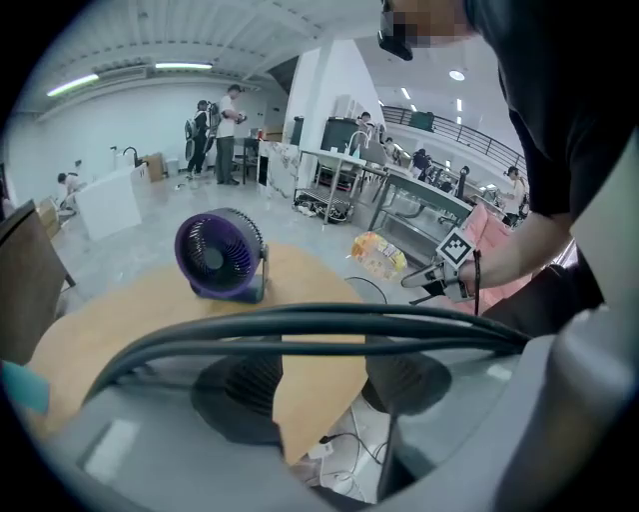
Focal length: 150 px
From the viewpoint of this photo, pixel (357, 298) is 0.372 meters away.
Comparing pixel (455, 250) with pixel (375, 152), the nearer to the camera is pixel (455, 250).
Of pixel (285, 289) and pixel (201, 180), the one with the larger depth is pixel (201, 180).
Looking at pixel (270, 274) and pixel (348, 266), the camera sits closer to pixel (270, 274).
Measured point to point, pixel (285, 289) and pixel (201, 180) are 3.306 meters apart.
